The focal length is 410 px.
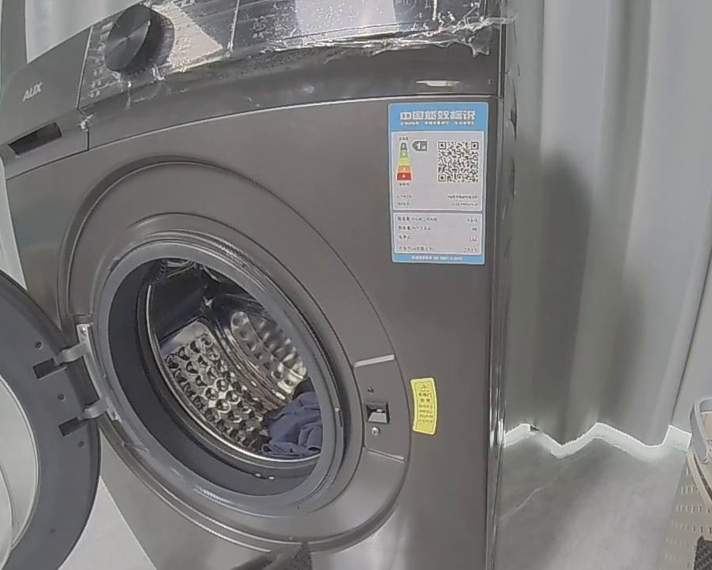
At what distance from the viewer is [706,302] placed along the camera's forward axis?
0.715 meters

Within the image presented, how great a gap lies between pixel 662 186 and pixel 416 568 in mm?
828

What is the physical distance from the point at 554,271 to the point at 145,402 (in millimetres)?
769

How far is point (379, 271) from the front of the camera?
0.312 meters

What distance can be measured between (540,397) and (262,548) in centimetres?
71.8

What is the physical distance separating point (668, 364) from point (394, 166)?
2.714 feet

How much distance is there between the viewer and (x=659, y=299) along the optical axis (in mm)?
730

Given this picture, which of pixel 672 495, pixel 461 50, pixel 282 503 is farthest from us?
pixel 672 495

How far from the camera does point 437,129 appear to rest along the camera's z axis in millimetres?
267

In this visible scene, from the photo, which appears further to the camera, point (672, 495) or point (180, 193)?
point (672, 495)

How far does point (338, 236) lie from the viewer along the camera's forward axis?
317 mm

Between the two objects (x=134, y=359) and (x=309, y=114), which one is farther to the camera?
(x=134, y=359)

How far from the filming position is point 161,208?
1.283 feet

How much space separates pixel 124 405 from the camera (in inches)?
19.71

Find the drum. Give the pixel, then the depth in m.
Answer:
[239, 368], 0.786 m

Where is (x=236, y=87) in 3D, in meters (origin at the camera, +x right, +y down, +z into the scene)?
(-0.095, -0.148, 0.311)

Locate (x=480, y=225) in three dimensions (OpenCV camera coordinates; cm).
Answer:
(8.2, -4.2, 27.4)

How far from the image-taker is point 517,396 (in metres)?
0.916
